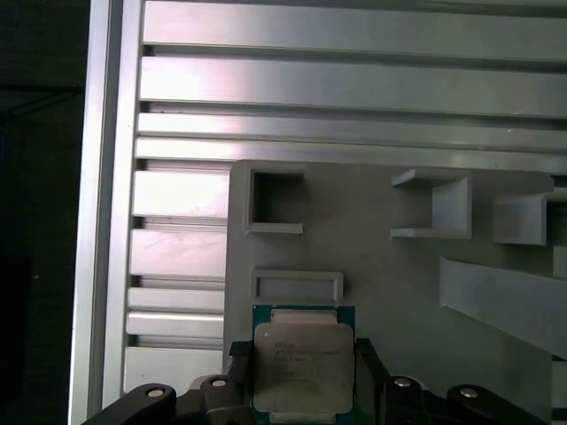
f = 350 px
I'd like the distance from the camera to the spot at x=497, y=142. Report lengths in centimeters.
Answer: 24.2 centimeters.
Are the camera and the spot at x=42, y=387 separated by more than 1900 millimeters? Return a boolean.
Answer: False
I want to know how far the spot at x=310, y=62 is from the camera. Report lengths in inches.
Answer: 9.5 inches.
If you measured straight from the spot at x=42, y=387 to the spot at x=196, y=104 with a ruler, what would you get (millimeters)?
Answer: 1223 millimeters.
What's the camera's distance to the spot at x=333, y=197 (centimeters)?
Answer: 23.3 centimeters.
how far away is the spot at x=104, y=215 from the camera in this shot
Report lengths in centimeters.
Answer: 24.0 centimeters.
